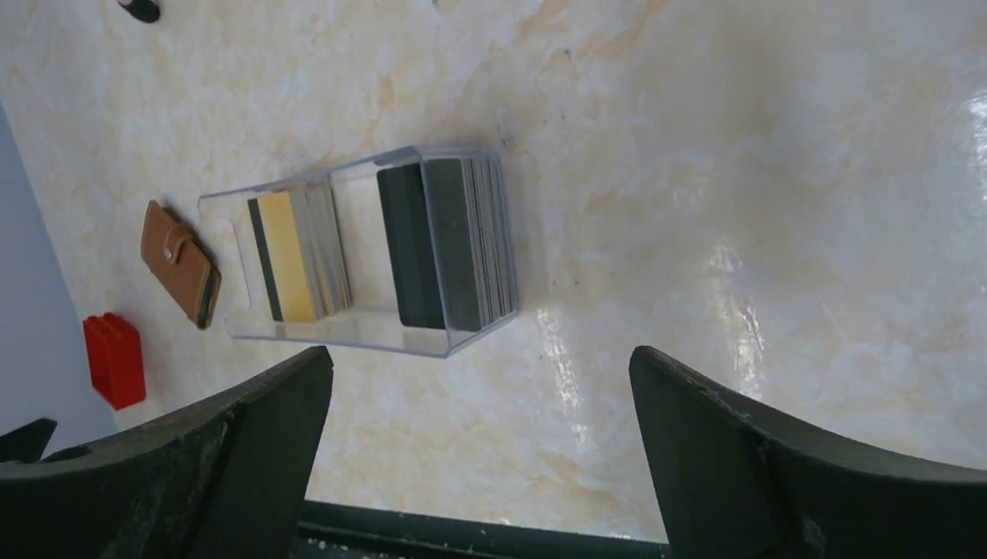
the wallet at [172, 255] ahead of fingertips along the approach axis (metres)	0.234
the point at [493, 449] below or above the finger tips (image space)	below
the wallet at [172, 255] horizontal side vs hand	left
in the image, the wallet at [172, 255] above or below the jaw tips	above
